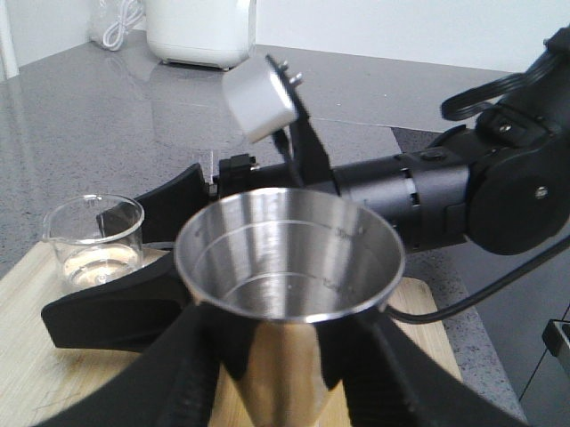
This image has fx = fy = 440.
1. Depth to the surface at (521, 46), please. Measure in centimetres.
112.4 centimetres
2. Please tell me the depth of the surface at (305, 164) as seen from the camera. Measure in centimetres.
22.4 centimetres
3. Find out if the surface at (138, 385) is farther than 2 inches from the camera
Yes
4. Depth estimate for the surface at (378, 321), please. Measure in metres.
0.096 metres
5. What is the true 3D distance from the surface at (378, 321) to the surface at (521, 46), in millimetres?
1247 millimetres
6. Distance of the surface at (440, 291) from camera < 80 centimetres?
Yes
